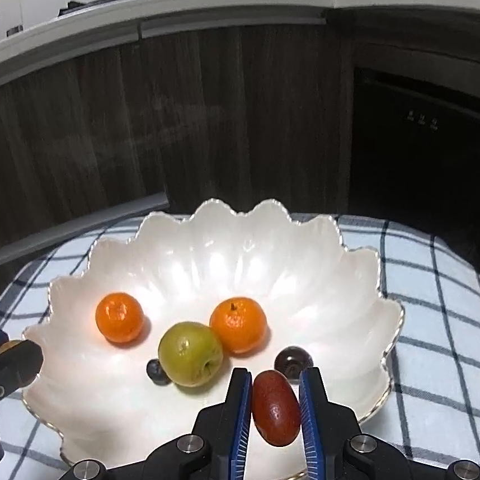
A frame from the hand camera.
To reach the horizontal middle of the picture, the dark berry at pixel column 156, row 372 must slide right.
For the dark berry at pixel column 156, row 372 versus the white scalloped bowl at pixel column 214, row 213 in the camera frame, the vertical direction is down.
Moving the dark berry at pixel column 156, row 372 over to the oblong red fruit at pixel column 275, row 409 requires a horizontal shift in the frame to the right.
Pushing the dark berry at pixel column 156, row 372 to the oblong red fruit at pixel column 275, row 409 moves it, in depth from the camera, closer
Which way the green fruit at pixel column 189, row 353 moves to reach the oblong red fruit at pixel column 275, row 409, left or right in the image: right.
Relative to the oblong red fruit at pixel column 275, row 409, the white scalloped bowl at pixel column 214, row 213 is, in the camera's directions, 0.061 m to the left, 0.117 m up and 0.234 m forward.
